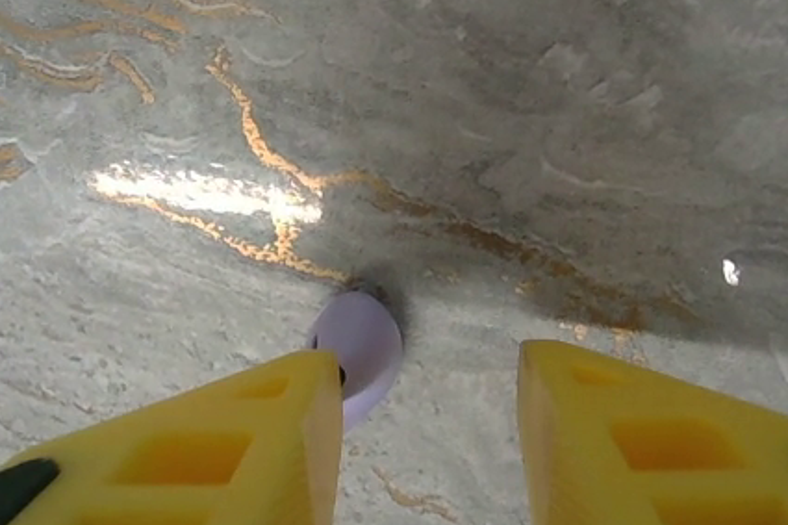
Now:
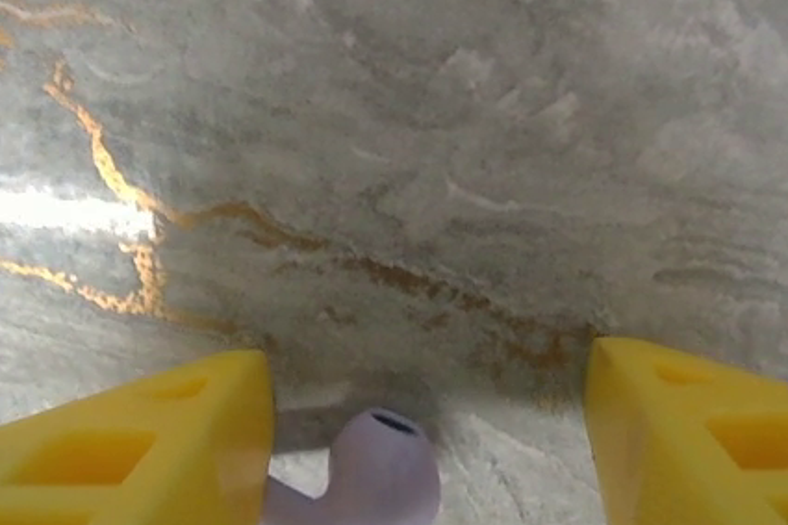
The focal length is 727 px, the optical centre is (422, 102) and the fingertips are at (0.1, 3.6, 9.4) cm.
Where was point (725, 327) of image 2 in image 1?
out of view
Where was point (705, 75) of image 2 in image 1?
[781, 73]
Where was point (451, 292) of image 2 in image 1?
[541, 258]
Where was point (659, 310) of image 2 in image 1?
[732, 288]
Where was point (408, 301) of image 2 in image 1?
[503, 265]
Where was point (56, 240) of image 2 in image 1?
[209, 195]
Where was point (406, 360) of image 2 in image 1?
[499, 318]
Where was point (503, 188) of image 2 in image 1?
[591, 168]
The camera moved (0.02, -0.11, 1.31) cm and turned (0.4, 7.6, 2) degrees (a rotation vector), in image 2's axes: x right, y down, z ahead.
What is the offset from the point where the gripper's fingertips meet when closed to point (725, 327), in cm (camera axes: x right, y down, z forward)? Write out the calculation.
In image 1: out of view, so can't triangulate
Depth ≈ 9.1 cm
Right of the camera = (x - centre x) · depth / focal length = (725 - 422) · 9.1 / 727 = 3.8 cm
Down from the camera = (y - centre y) · depth / focal length = (327 - 102) · 9.1 / 727 = 2.8 cm
Offset = (right, down, depth) - fingertips = (3.8, 2.8, 9.1) - (0.1, 3.6, 9.4) = (3.7, -0.8, -0.3) cm
Between the fingers? maybe
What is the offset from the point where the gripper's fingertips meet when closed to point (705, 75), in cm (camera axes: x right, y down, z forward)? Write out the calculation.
In image 1: (781, 73)
Lens distortion: small
With the camera's turn undone = (781, 73) rotated by (-0.4, -7.6, -2) degrees = (667, 69)
Shift in x = 667 - 705 = -38 px
Pixels from centre = 667 - 422 = 245 px
Depth = (focal length · move right - pixels from centre · move ahead) / shift = (727 · 0.02 - 245 · 1.31) / (-38) = (14.54 - 320.95) / (-38) = -306.41 / (-38) = 8.1 cm
Right of the camera = (x - centre x) · depth / focal length = (705 - 422) · 8.1 / 727 = 3.2 cm
Down from the camera = (y - centre y) · depth / focal length = (75 - 102) · 8.1 / 727 = -0.3 cm
Offset = (right, down, depth) - fingertips = (3.2, -0.3, 8.1) - (0.1, 3.6, 9.4) = (3.1, -3.9, -1.3) cm
Between the fingers? no
